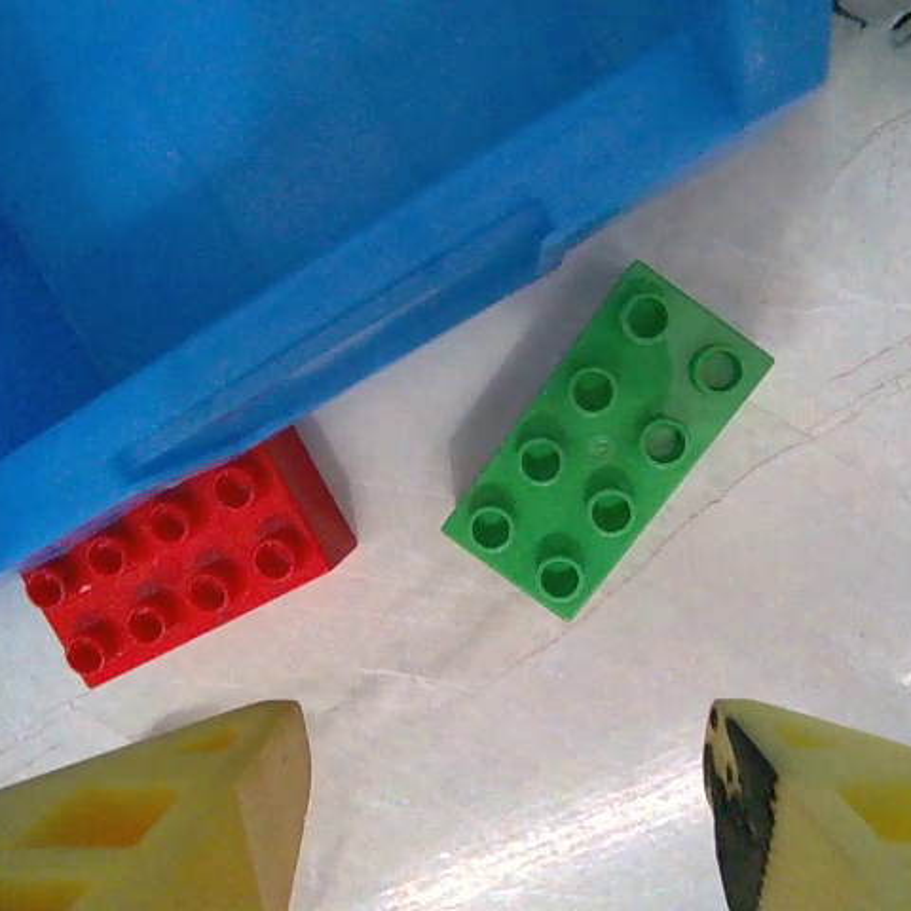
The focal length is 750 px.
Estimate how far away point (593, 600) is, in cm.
16.5
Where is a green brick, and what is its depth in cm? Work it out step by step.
Location: (610, 443)
Endpoints: (509, 579), (706, 307)
Apparent size = √((706 - 509)² + (579 - 307)²) = 336 px
True size ≈ 6.2 cm
Distance from the camera = focal length × true size / apparent size = 750 × 6.2 / 336 = 13.8 cm
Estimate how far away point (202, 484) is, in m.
0.151
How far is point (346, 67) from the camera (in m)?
0.150
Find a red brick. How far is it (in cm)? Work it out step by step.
Location: (188, 553)
Endpoints: (51, 627), (329, 490)
Apparent size = √((329 - 51)² + (627 - 490)²) = 310 px
True size ≈ 6.6 cm
Distance from the camera = focal length × true size / apparent size = 750 × 6.6 / 310 = 16.0 cm
